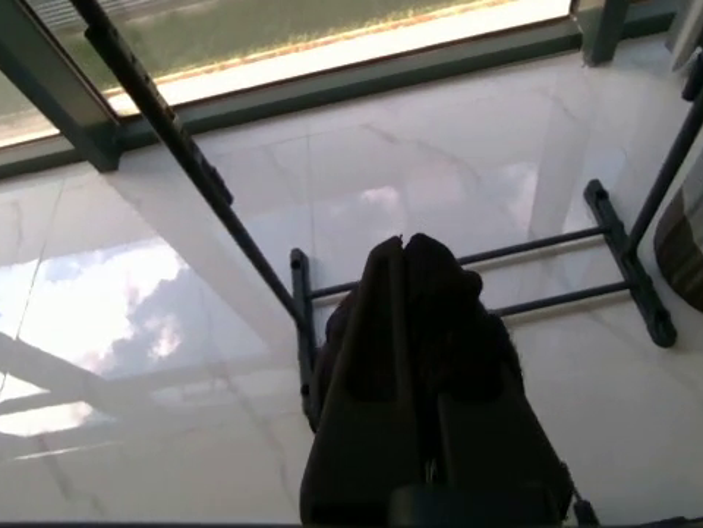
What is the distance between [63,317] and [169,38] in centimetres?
79.9

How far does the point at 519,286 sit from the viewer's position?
3.446 ft

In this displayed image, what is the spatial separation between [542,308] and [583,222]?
0.257m

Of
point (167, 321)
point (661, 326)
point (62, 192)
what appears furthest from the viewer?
point (62, 192)

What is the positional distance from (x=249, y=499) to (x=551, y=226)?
881 mm

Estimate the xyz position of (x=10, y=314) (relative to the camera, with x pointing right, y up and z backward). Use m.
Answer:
(-0.899, -0.134, -1.272)

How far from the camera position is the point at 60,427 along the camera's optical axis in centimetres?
108.2

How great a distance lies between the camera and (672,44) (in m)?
1.244

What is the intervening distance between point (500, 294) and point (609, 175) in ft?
1.410

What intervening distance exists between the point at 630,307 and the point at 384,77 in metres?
0.915

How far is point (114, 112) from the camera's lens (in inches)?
59.28

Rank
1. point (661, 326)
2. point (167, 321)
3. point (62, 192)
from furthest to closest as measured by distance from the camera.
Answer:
1. point (62, 192)
2. point (167, 321)
3. point (661, 326)

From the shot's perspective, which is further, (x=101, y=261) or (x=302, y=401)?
(x=101, y=261)

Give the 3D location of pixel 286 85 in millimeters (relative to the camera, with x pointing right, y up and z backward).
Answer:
(-200, 543, -1464)

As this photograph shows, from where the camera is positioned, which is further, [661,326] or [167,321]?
[167,321]

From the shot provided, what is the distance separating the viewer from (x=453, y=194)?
1.211 metres

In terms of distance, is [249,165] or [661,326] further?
[249,165]

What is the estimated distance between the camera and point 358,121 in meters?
1.407

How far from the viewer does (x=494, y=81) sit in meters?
1.388

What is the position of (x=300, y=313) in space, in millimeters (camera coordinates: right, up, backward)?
(-110, -107, -1034)

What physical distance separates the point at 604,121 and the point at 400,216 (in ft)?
1.973

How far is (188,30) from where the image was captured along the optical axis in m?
1.310

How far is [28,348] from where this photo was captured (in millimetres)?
1207
